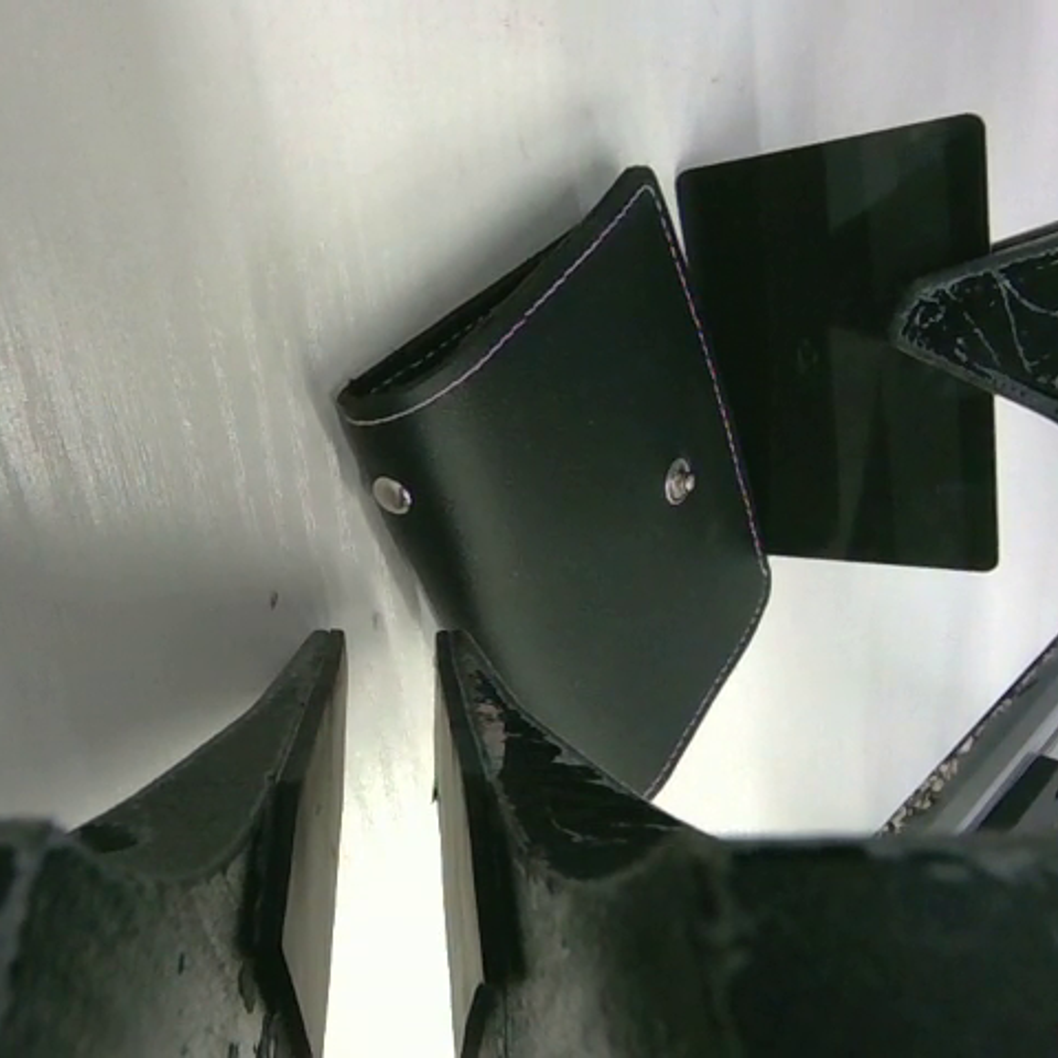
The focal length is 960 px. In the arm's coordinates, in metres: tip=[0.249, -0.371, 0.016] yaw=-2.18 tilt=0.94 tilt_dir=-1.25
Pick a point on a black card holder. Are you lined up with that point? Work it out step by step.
Black card holder: at (538, 424)
Going straight down, the gripper lands at: (356, 638)
Error right in the image ≈ 0.023 m
Error up in the image ≈ 0.035 m
Image right, in the arm's axes = (cos(yaw), sin(yaw)) = (cos(-2.18), sin(-2.18)) = (-0.572, -0.820)
Image up, in the arm's axes = (-sin(yaw), cos(yaw)) = (0.820, -0.572)
Move = error right * image right + error up * image up = 0.023 * (-0.572, -0.820) + 0.035 * (0.820, -0.572) = (0.016, -0.039) m
New position = tip + move = (0.249, -0.371) + (0.016, -0.039) = (0.265, -0.410) m
Distance to move = sqrt(0.016^2 + (-0.039)^2) = 0.042 m
Lined up (within 0.02 m)? 0.042 >= 0.02, so no
